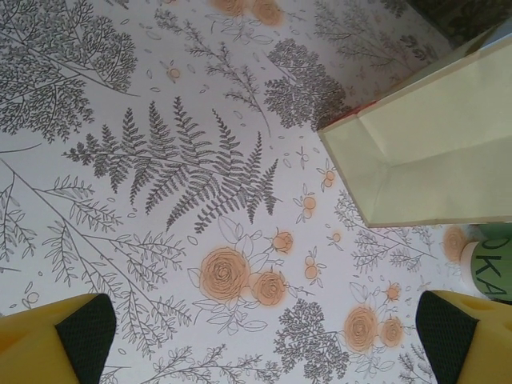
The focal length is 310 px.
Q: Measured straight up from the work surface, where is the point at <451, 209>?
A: about 91 mm
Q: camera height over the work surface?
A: about 232 mm
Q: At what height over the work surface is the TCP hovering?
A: about 145 mm
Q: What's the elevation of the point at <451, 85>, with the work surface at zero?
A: about 127 mm
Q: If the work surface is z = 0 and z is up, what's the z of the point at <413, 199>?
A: about 65 mm
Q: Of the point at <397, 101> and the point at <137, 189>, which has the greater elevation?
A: the point at <397, 101>
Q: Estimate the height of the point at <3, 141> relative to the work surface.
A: about 0 mm
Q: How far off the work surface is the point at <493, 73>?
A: about 149 mm
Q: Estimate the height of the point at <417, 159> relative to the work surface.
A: about 84 mm
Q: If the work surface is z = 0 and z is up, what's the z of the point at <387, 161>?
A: about 58 mm
